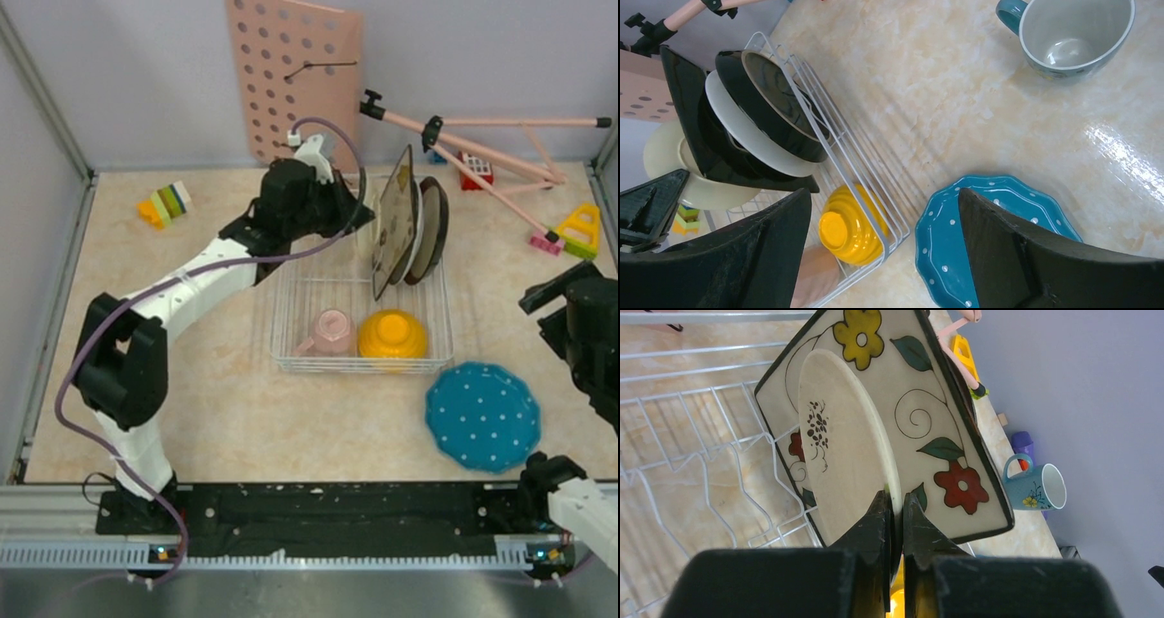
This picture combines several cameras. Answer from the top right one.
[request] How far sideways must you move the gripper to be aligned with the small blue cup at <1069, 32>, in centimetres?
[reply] right 20.9
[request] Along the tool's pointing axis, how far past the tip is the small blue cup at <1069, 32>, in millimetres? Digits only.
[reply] 231
